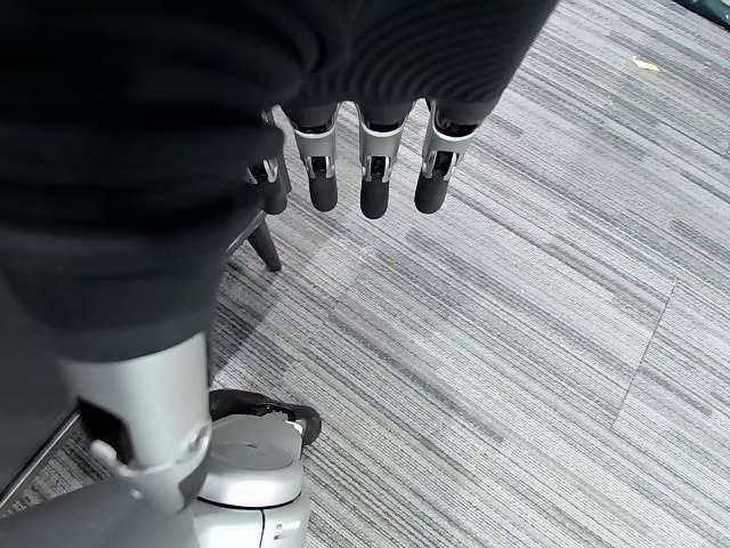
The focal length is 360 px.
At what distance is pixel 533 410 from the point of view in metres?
0.550

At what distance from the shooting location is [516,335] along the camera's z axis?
0.581 metres

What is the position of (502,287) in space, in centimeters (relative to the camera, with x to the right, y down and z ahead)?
(25.8, -0.6, 60.2)

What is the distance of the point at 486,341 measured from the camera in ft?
1.894

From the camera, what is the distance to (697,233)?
2.086 feet

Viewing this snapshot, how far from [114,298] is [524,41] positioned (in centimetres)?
9.1

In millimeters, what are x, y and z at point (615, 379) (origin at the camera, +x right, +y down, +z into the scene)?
(417, 138, 563)

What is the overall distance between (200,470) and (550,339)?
1.940 feet

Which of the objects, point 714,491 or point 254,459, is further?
point 714,491

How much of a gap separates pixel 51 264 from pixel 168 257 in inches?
0.72

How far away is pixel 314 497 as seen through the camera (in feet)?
1.697

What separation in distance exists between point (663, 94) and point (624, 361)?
572 millimetres

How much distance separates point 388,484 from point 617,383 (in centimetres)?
38.8

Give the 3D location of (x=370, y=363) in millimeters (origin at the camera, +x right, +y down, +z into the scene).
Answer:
(35, 114, 566)

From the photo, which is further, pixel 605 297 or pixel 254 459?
pixel 605 297

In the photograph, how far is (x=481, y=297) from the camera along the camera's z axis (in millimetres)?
597

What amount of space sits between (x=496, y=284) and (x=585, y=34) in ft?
2.005

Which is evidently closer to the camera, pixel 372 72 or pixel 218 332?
pixel 372 72

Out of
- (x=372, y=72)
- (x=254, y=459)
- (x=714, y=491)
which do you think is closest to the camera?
(x=372, y=72)

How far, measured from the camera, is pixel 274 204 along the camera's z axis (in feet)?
0.702

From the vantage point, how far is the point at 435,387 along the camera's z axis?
1.830 ft

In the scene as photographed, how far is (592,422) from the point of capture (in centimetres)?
54.7

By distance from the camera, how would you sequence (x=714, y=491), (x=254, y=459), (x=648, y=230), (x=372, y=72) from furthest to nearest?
(x=648, y=230), (x=714, y=491), (x=254, y=459), (x=372, y=72)
